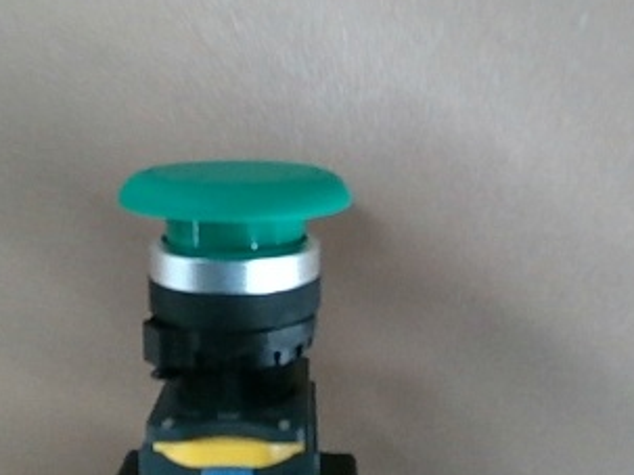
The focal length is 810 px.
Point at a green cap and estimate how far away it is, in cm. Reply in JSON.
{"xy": [237, 193], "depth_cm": 12.6}
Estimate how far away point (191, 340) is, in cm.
12.9
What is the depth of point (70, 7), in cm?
19.2
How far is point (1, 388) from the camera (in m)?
0.202
